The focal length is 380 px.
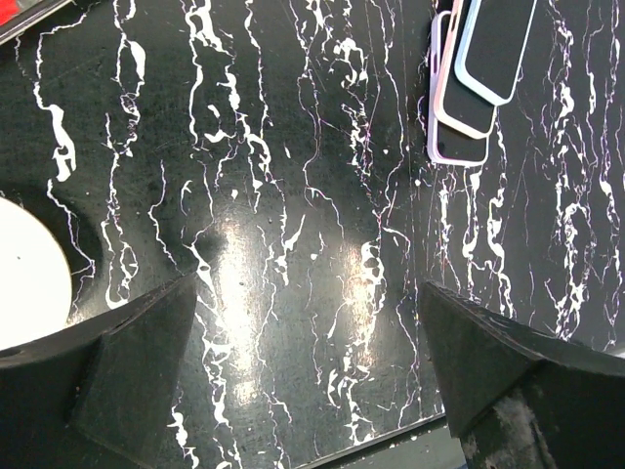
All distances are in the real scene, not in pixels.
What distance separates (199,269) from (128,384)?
0.710ft

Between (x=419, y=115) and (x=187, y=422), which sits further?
(x=419, y=115)

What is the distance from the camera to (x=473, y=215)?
0.424 meters

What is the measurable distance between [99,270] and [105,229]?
0.100ft

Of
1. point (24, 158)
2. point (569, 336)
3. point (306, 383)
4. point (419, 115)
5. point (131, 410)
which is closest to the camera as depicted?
point (131, 410)

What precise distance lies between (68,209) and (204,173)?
0.099 metres

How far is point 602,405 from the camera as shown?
0.180 feet

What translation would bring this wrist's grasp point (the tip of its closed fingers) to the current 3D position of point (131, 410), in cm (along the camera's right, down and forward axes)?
(-4.6, 2.6, -5.1)

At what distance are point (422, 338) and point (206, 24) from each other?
357 mm

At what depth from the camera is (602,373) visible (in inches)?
2.34

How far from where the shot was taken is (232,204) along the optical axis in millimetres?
316

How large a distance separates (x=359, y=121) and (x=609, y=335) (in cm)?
49.6

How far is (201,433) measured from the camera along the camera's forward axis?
31.5 cm

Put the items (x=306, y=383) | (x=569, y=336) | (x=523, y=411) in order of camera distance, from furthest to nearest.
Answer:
(x=569, y=336) > (x=306, y=383) > (x=523, y=411)

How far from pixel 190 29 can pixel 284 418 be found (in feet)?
1.109

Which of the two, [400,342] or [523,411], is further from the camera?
[400,342]

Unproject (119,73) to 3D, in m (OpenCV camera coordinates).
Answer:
(-0.143, -0.120, 0.276)

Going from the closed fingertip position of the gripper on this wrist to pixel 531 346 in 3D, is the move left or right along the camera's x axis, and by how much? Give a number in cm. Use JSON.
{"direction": "right", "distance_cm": 4.9}

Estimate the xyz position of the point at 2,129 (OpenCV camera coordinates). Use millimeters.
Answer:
(-207, -72, 251)

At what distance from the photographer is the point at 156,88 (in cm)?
28.7

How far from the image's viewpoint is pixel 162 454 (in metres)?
0.303

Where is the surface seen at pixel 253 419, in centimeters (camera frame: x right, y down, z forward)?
(-5.3, 16.0, 33.3)

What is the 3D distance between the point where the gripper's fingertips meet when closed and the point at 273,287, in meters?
0.189

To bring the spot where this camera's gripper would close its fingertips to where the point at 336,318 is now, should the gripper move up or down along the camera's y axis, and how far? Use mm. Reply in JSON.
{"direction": "down", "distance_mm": 56}

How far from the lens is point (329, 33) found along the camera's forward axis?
0.342 metres

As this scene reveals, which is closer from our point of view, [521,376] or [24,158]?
[521,376]

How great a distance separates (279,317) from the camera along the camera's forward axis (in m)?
0.338
